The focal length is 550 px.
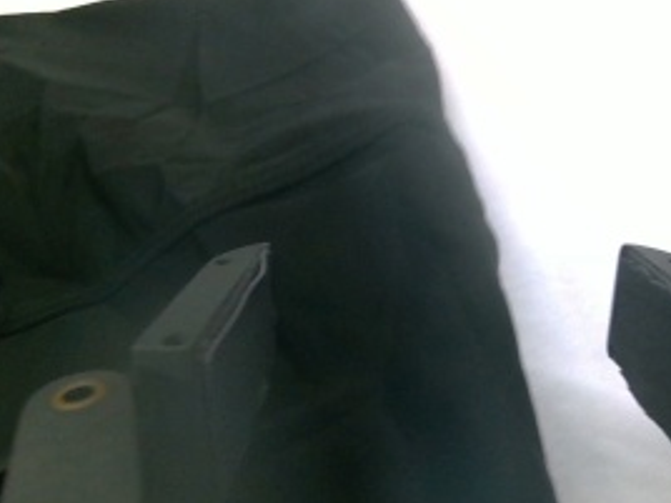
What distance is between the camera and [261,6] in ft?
0.735

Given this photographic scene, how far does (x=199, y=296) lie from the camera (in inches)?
3.20

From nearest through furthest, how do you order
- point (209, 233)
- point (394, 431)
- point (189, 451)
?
point (189, 451)
point (394, 431)
point (209, 233)

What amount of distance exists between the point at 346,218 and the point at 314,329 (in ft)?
0.114

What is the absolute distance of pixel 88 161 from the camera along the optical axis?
0.655 feet

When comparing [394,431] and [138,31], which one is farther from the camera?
[138,31]

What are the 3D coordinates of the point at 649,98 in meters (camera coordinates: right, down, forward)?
(0.113, -0.055, 0.184)

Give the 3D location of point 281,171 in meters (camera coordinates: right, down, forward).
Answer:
(-0.017, -0.026, 0.176)

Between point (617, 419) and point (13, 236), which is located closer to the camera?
point (617, 419)

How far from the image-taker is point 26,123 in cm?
21.4

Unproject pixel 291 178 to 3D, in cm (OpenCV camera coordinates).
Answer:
(-1.3, -2.3, 17.5)

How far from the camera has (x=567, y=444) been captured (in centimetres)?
13.5

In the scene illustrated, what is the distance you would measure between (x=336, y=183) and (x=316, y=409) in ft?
0.224

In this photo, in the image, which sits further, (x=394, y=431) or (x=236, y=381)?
(x=394, y=431)

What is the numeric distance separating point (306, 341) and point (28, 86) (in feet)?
0.498

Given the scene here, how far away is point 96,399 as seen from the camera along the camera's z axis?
0.212ft

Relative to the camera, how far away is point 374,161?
173 mm

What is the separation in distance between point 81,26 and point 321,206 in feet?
0.484

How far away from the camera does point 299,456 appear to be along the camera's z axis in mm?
141

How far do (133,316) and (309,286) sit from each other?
56mm

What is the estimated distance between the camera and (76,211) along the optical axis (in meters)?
0.196

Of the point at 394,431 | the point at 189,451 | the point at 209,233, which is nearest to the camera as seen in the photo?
the point at 189,451

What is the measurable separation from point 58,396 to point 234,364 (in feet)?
0.067
